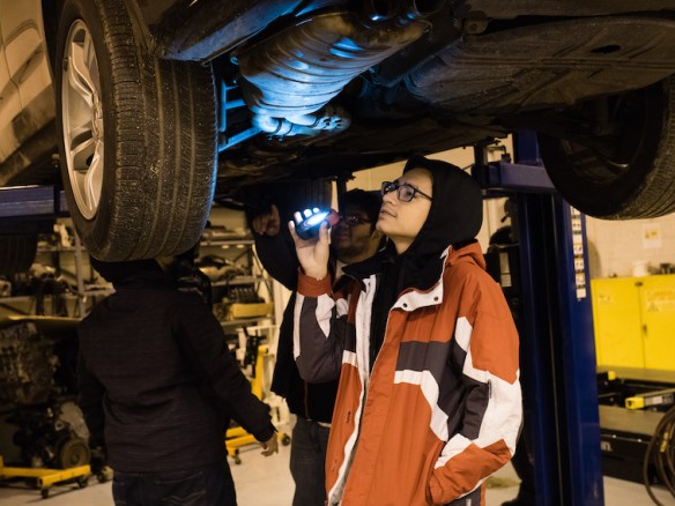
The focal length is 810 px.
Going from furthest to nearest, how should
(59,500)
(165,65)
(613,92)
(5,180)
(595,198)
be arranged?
(59,500)
(5,180)
(595,198)
(613,92)
(165,65)

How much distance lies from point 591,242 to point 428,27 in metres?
7.94

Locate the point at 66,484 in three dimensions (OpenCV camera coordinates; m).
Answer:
(-2.06, 1.77, 6.41)

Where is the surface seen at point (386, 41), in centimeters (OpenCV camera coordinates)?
(9, -39, 148)

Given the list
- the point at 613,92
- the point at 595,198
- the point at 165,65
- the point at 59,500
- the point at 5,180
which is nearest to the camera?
the point at 165,65

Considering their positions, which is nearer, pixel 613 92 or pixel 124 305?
pixel 613 92

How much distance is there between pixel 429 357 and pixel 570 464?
2.20 metres

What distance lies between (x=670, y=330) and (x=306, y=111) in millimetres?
5957

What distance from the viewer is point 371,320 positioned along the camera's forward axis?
213cm

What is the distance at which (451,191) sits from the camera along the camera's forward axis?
2026mm

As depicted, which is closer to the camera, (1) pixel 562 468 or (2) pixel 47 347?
(1) pixel 562 468

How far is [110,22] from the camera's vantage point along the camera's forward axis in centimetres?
177

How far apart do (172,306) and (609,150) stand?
60.1 inches

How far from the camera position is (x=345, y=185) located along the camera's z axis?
3621 millimetres

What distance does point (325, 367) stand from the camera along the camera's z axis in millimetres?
2387

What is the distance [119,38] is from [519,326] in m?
2.73

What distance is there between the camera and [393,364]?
6.37 feet

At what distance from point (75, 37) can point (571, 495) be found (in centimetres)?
300

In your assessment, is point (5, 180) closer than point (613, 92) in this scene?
No

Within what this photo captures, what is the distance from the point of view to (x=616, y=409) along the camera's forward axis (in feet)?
18.6

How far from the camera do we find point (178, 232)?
6.14 feet

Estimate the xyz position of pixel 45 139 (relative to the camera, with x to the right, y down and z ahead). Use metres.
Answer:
(-0.97, -0.38, 2.74)

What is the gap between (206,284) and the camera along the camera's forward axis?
333cm
